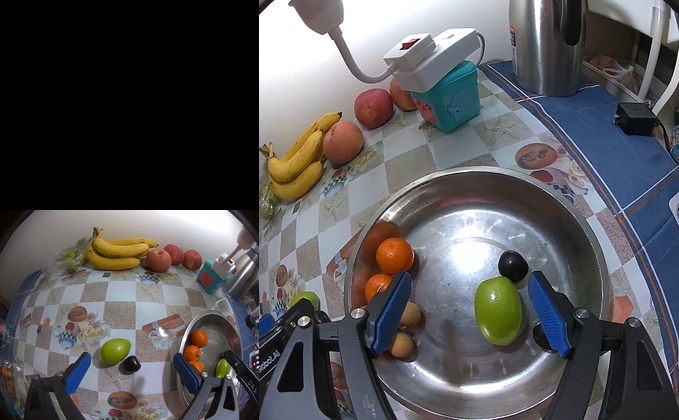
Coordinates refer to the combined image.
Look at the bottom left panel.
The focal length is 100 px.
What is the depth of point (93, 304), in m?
0.210
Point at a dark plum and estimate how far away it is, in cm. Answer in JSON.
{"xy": [131, 363], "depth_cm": 14.9}
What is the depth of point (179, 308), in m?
0.209
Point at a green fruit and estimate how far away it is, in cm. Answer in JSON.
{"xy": [115, 350], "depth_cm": 14.4}
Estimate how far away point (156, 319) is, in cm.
19.8
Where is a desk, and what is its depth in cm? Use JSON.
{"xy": [121, 293], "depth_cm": 21.8}
